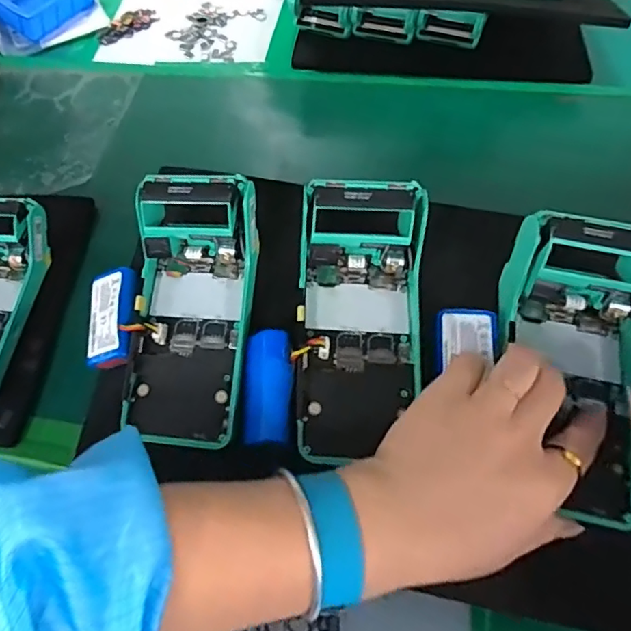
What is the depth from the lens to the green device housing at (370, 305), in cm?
34.5
